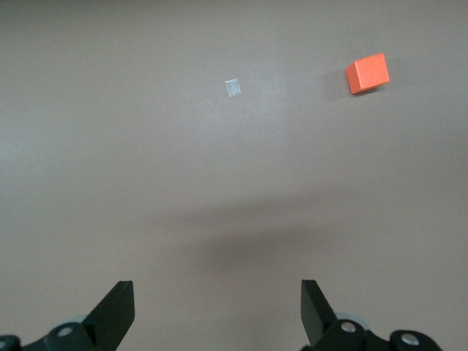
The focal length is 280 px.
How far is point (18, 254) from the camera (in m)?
0.59
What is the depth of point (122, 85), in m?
0.54
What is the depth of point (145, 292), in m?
0.58
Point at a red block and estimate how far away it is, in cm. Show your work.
Position in the image: (368, 72)
Opposite edges: (363, 58), (372, 88)
Size in the image = √((372 − 363)² + (88 − 58)²) = 31 px
Physical size ≈ 5.1 cm
Depth = focal length × physical size ÷ size in the image = 280 × 5.1 ÷ 31 = 46.1 cm
